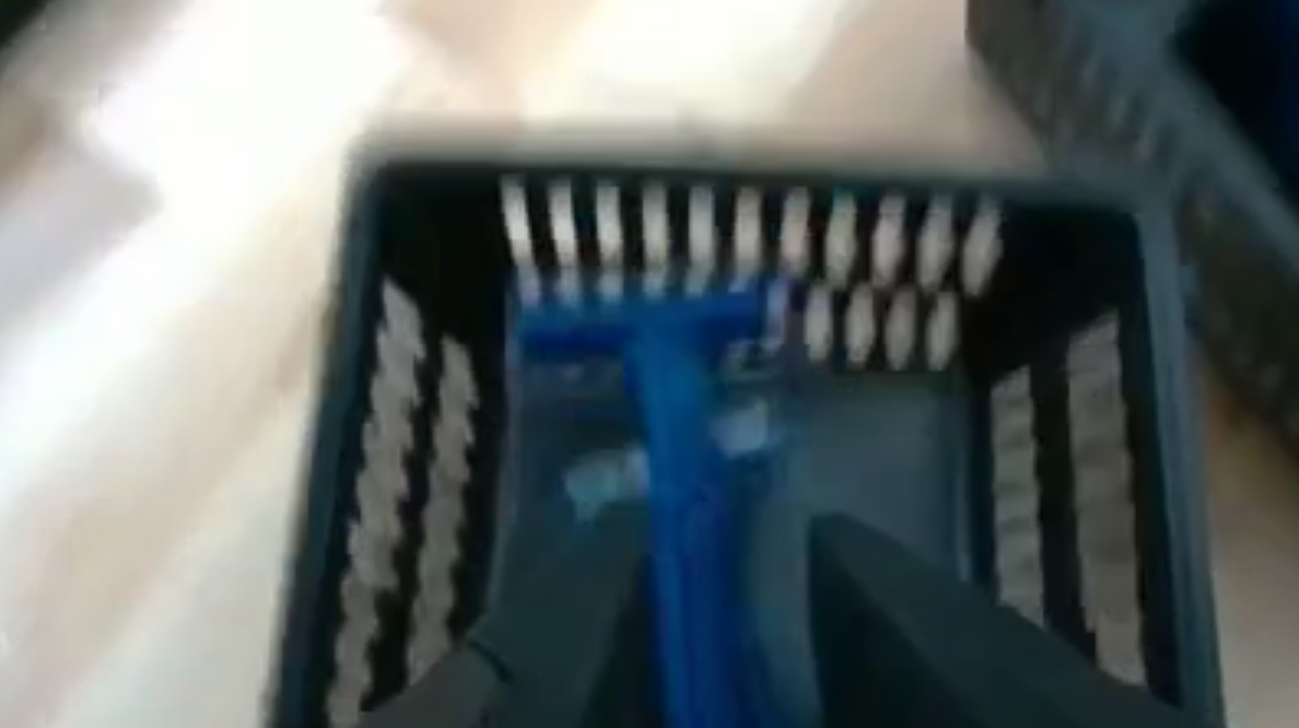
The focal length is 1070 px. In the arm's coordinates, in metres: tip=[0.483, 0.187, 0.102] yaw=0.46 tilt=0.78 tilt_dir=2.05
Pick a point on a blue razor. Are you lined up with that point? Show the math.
Blue razor: pixel (690, 523)
Going straight down, the gripper lands at: (709, 644)
Offset right in the picture ≈ -0.003 m
Offset up in the picture ≈ 0.018 m
Picture right, in the arm's axes = (cos(yaw), sin(yaw)) = (cos(0.46), sin(0.46)) = (0.896, 0.444)
Picture up, in the arm's axes = (-sin(yaw), cos(yaw)) = (-0.444, 0.896)
Move = offset right × picture right + offset up × picture up = -0.003 × (0.896, 0.444) + 0.018 × (-0.444, 0.896) = (-0.011, 0.015) m
New position = tip + move = (0.483, 0.187) + (-0.011, 0.015) = (0.472, 0.202) m
Length of the move = √((-0.011)² + 0.015²) = 0.019 m
Lined up (within 0.02 m)? 0.019 < 0.02, so yes
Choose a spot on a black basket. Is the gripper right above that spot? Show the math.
Black basket: pixel (408, 424)
Going straight down, the gripper lands at: (709, 644)
Offset right in the picture ≈ -0.045 m
Offset up in the picture ≈ 0.031 m
Picture right, in the arm's axes = (cos(yaw), sin(yaw)) = (cos(0.46), sin(0.46)) = (0.896, 0.444)
Picture up, in the arm's axes = (-sin(yaw), cos(yaw)) = (-0.444, 0.896)
Move = offset right × picture right + offset up × picture up = -0.045 × (0.896, 0.444) + 0.031 × (-0.444, 0.896) = (-0.054, 0.008) m
New position = tip + move = (0.483, 0.187) + (-0.054, 0.008) = (0.429, 0.195) m
Length of the move = √((-0.054)² + 0.008²) = 0.055 m
Lined up (within 0.02 m)? 0.055 ≥ 0.02, so no
